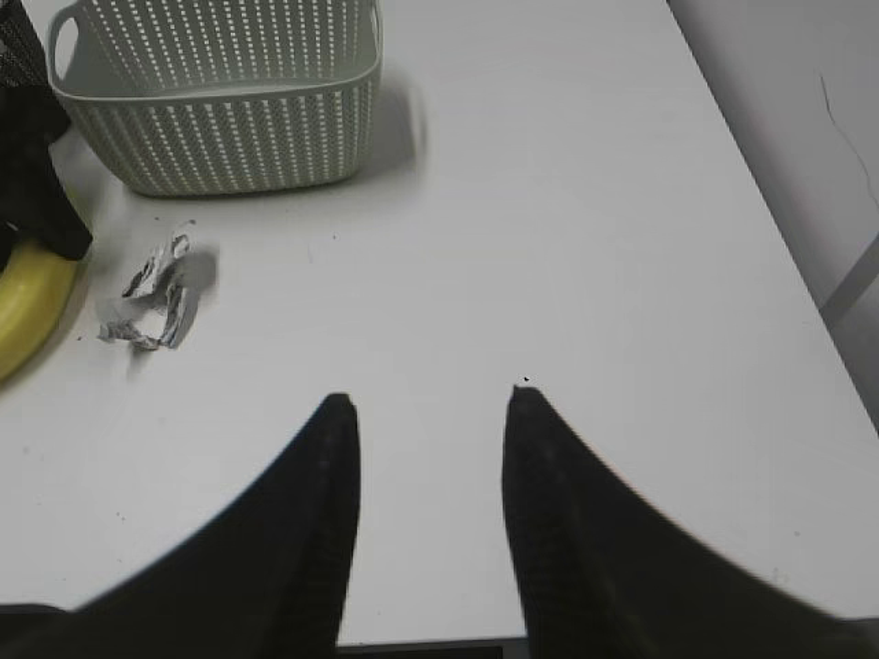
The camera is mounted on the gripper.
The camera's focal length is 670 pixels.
1. In which direction and by how much should the end effector translate sideways to align with the basket @ (269, 117)?
Left 9.5 cm.
2. In the tool frame, what's the up-or-down component of the offset to the basket @ (269, 117) from the tool axis?
Up 0.6 cm.
3. How far in the gripper's pointing direction does the basket @ (269, 117) lie beyond the fingertips?
32.6 cm.
